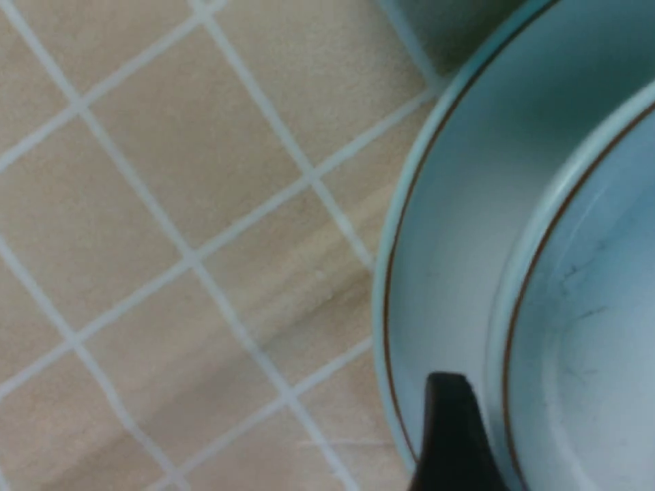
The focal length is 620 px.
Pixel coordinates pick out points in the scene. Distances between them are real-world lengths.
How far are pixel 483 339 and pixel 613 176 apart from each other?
0.172 ft

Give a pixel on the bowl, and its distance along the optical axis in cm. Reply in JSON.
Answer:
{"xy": [637, 273], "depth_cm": 16.0}

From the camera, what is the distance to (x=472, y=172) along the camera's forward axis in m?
0.15

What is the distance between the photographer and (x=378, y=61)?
0.524 feet

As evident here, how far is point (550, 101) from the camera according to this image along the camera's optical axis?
150mm

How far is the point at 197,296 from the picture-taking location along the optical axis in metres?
0.17

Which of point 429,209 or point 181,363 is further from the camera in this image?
point 181,363

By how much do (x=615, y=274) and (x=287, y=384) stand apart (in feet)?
0.31

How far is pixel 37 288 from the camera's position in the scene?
17.1cm

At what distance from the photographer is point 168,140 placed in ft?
0.54

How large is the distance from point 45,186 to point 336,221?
0.08 m

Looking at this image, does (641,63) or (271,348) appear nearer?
(641,63)

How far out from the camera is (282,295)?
0.17 m

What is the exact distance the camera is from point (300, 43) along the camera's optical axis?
159 mm

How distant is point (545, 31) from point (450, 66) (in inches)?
1.02

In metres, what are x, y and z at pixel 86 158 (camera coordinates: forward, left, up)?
(0.165, 0.063, 0.023)

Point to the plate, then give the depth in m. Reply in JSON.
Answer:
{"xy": [445, 239], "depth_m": 0.155}

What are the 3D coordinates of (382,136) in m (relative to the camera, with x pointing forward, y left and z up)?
(0.163, -0.014, 0.029)
